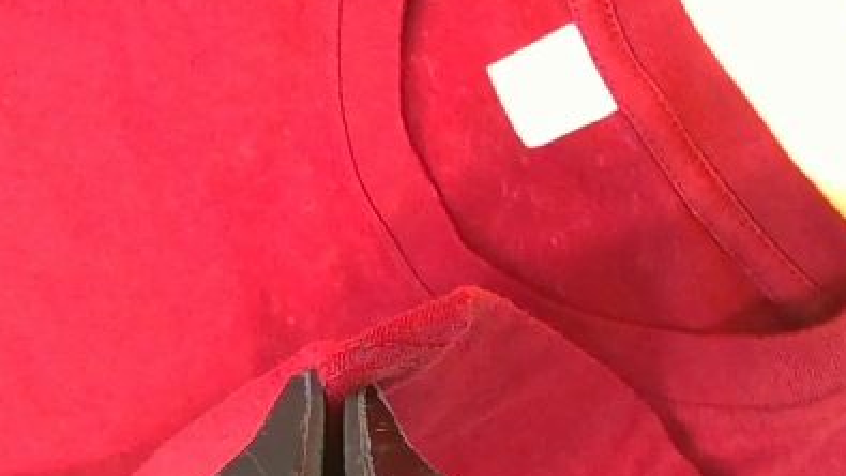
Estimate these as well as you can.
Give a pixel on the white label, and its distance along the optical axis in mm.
(x=551, y=84), 224 millimetres
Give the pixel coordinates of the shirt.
(x=28, y=134)
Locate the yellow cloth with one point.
Yellow cloth not found.
